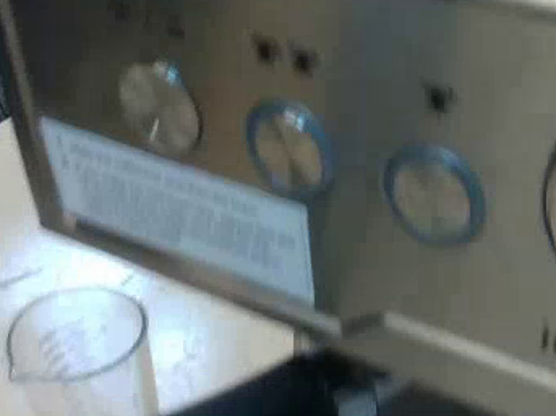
pixel (488,130) camera distance ... 6.4 inches
pixel (260,196) z-depth ... 7.9 inches
pixel (208,318) depth estimate ... 21.7 inches
sensor-to-pixel (316,5) distance ... 6.7 inches
pixel (425,280) depth ... 7.3 inches
depth order pixel (188,332) vs pixel (480,130) - farther ... pixel (188,332)
estimated 3D distance, pixel (316,5) to pixel (425,280) ... 2.2 inches
